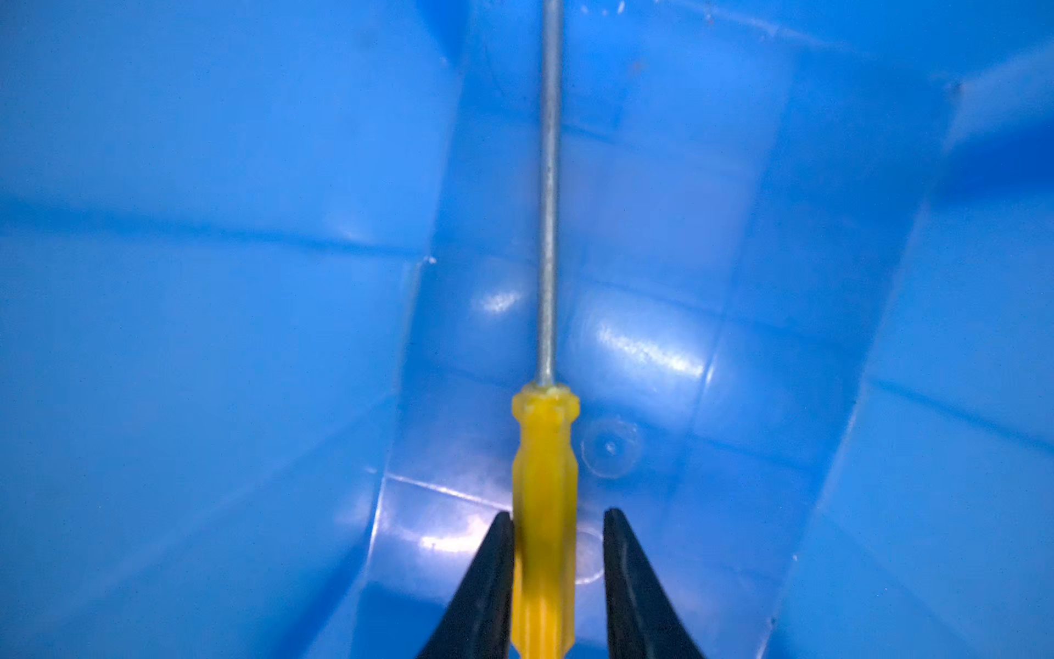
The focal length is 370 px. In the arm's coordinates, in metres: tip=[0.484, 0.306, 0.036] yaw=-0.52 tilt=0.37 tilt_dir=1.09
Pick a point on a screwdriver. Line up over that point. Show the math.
Screwdriver: pixel (545, 457)
Spot straight below the gripper: (541, 531)
Error right in the picture ≈ 0.001 m
Error up in the picture ≈ 0.020 m
Picture right, in the arm's axes = (cos(yaw), sin(yaw)) = (cos(-0.52), sin(-0.52)) = (0.868, -0.497)
Picture up, in the arm's axes = (-sin(yaw), cos(yaw)) = (0.497, 0.868)
Move = error right × picture right + error up × picture up = 0.001 × (0.868, -0.497) + 0.020 × (0.497, 0.868) = (0.011, 0.017) m
Goal = tip + move = (0.484, 0.306) + (0.011, 0.017) = (0.495, 0.323) m
Length of the move = √(0.011² + 0.017²) = 0.02025 m
Already lined up (within 0.02 m)? 0.02025 ≥ 0.02, so no
